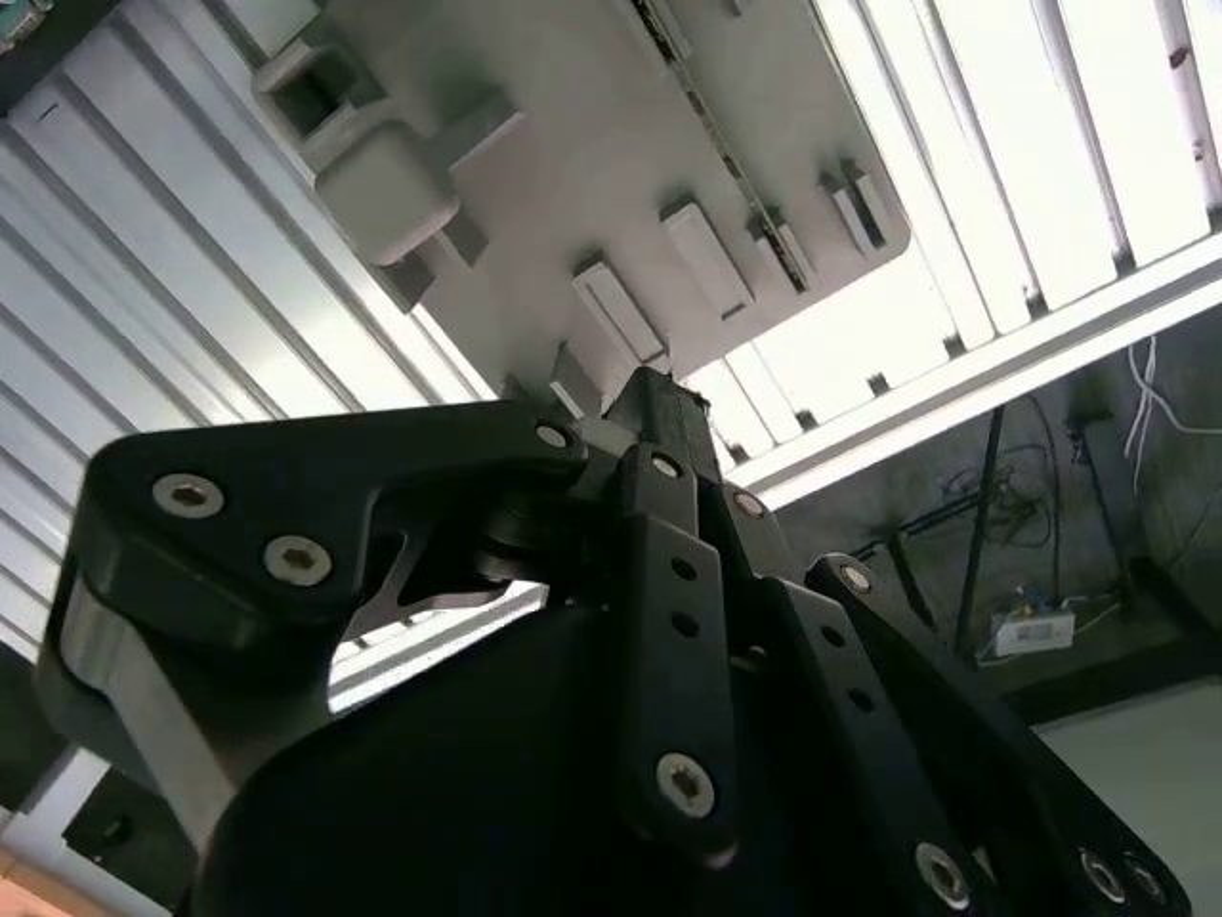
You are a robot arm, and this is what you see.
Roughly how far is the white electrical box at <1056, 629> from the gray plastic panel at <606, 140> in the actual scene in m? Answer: 1.615
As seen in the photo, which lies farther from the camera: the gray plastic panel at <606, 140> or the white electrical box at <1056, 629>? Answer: white electrical box
